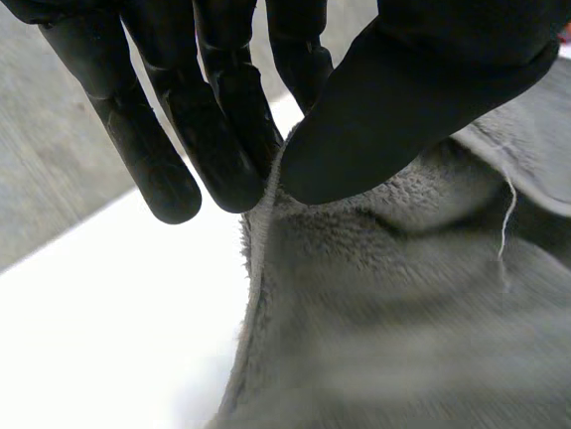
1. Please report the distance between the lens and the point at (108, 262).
0.473 m
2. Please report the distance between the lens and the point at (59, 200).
0.592 m
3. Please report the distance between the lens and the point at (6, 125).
0.529 m
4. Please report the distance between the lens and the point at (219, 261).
0.397 m
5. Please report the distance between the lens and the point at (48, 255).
0.551 m
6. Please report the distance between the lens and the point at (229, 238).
0.425 m
